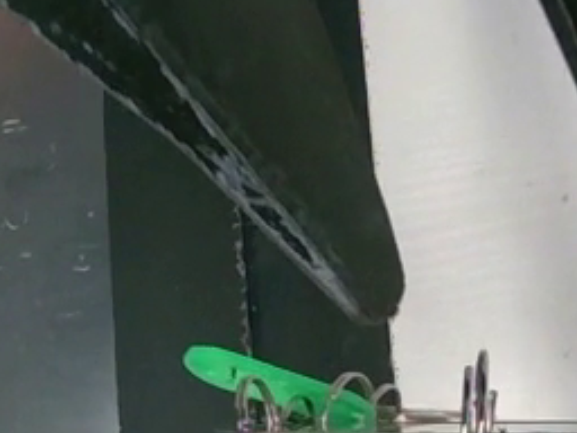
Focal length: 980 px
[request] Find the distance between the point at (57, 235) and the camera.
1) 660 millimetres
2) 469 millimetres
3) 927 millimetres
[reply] 2) 469 millimetres
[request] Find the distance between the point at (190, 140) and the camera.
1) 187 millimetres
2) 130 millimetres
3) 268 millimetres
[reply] 2) 130 millimetres
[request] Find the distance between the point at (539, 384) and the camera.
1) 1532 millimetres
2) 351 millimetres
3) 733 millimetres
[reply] 2) 351 millimetres
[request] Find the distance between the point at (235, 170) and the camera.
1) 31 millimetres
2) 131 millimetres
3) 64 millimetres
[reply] 2) 131 millimetres
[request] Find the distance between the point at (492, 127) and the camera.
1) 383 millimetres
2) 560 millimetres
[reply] 1) 383 millimetres
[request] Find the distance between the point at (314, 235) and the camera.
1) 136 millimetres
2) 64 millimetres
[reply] 1) 136 millimetres
